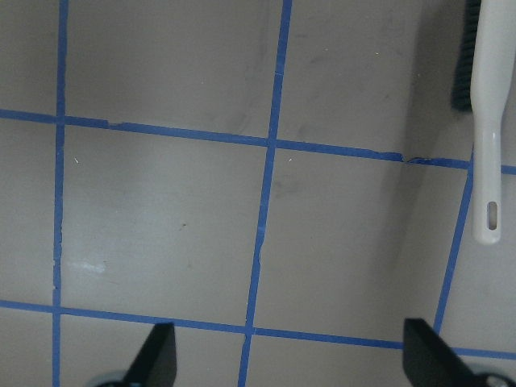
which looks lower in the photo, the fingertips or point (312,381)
In the photo, point (312,381) appears lower than the fingertips.
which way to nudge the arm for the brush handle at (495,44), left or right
The answer is right.
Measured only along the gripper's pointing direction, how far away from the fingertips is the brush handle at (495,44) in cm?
Roughly 22.0 cm ahead of the tips.
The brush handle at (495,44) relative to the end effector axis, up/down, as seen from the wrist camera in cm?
Just 18.1 cm up.
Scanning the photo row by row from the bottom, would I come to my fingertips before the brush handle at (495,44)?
Yes.
